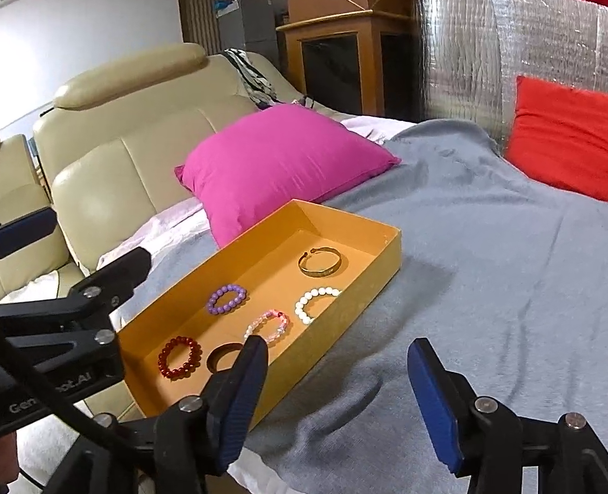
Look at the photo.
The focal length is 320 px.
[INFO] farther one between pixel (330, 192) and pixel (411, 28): Pixel (411, 28).
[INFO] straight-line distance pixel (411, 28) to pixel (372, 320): 1.120 m.
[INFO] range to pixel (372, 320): 0.371 m.
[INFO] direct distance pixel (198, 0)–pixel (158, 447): 5.006 m.
